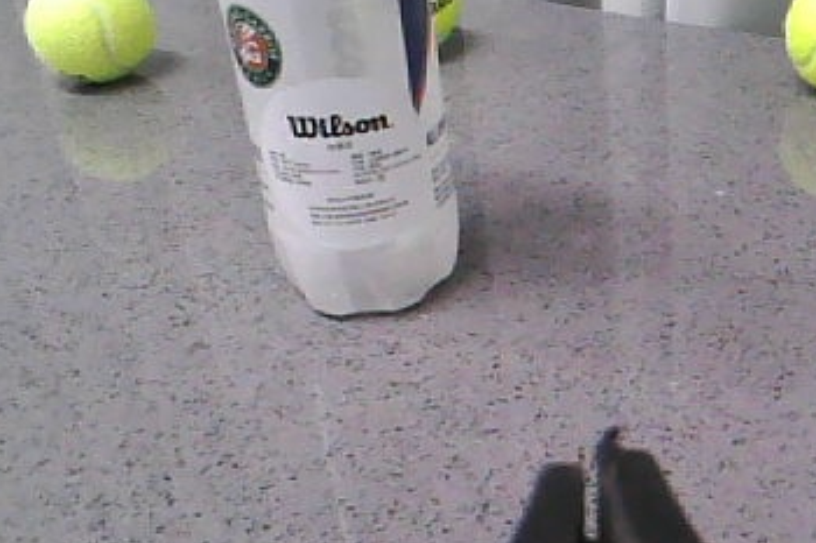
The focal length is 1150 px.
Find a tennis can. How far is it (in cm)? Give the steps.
Pixel: (325, 24)
Edges: (227, 37), (430, 8)
Size in the image = √((430 − 227)² + (37 − 8)²) = 205 px
True size ≈ 7.0 cm
Distance from the camera = focal length × true size / size in the image = 1150 × 7.0 / 205 = 39.3 cm
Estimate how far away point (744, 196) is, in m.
0.539
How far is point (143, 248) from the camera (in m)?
0.520
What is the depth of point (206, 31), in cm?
76.7
